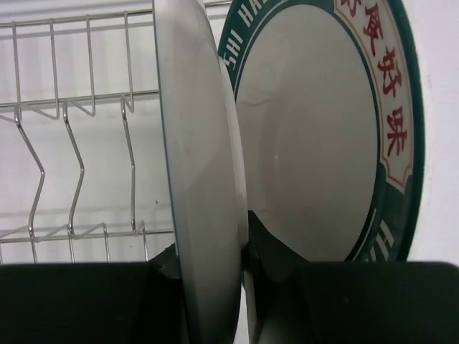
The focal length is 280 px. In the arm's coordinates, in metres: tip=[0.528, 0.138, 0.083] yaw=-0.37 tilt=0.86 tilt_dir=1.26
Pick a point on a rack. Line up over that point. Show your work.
Rack: pixel (64, 232)
Going straight down, the gripper lands at: (229, 216)
Offset right in the image ≈ -0.154 m
Offset up in the image ≈ -0.028 m
Image right, in the arm's axes = (cos(yaw), sin(yaw)) = (cos(-0.37), sin(-0.37)) = (0.932, -0.362)
Image up, in the arm's axes = (-sin(yaw), cos(yaw)) = (0.362, 0.932)
Move = offset right * image right + offset up * image up = -0.154 * (0.932, -0.362) + (-0.028) * (0.362, 0.932) = (-0.154, 0.030) m
Goal = tip + move = (0.528, 0.138) + (-0.154, 0.030) = (0.374, 0.168) m
Length of the move = sqrt((-0.154)^2 + 0.030^2) = 0.157 m
Lined up before moving (within 0.02 m)? 0.157 >= 0.02, so no
